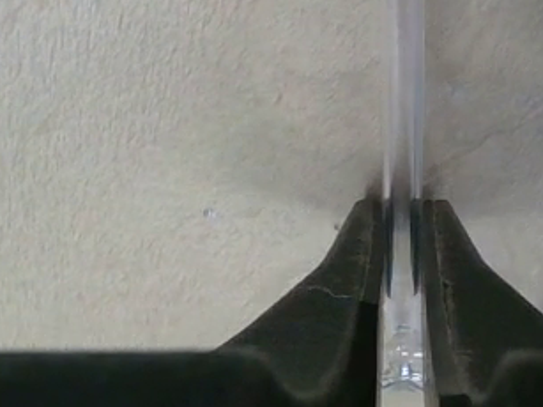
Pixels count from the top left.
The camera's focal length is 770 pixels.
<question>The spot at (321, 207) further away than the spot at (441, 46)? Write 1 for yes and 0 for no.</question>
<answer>1</answer>
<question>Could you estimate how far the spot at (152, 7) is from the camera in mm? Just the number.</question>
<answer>124</answer>
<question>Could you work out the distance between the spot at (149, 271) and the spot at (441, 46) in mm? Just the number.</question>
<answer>76</answer>
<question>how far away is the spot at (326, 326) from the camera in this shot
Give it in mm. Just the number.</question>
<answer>87</answer>
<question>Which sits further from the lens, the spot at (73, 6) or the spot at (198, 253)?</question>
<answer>spot at (198, 253)</answer>
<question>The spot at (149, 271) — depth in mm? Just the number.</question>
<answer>165</answer>
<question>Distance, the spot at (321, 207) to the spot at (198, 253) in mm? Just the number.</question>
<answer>27</answer>
